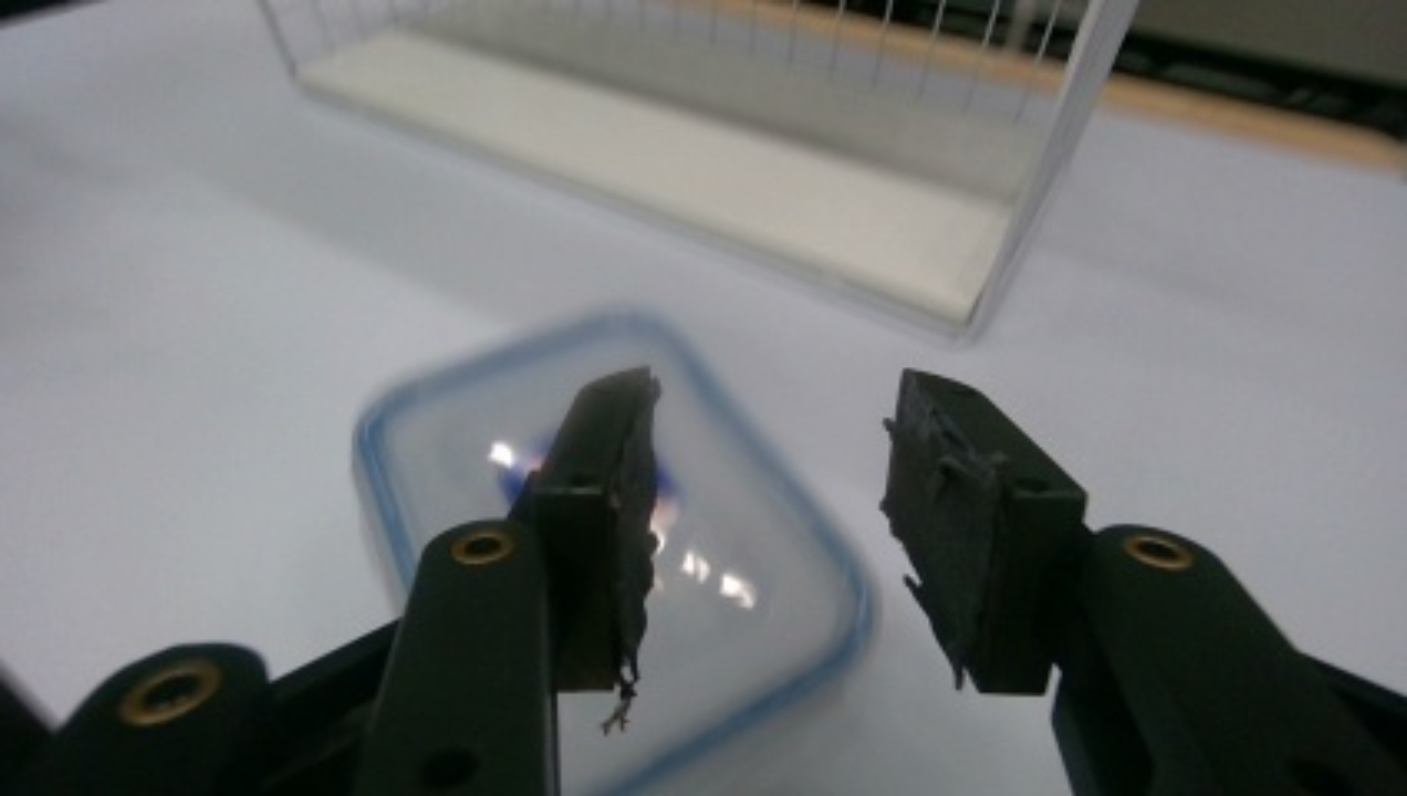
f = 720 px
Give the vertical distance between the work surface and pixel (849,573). about 0.0 centimetres
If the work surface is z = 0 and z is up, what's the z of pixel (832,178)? about 1.5 centimetres
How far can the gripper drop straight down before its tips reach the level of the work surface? about 10.4 centimetres
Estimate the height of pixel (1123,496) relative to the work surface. about 0.0 centimetres
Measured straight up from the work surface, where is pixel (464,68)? about 1.5 centimetres
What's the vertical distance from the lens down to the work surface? about 19.2 centimetres
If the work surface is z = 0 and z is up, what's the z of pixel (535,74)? about 1.5 centimetres
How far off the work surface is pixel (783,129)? about 1.5 centimetres
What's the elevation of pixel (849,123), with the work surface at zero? about 1.6 centimetres
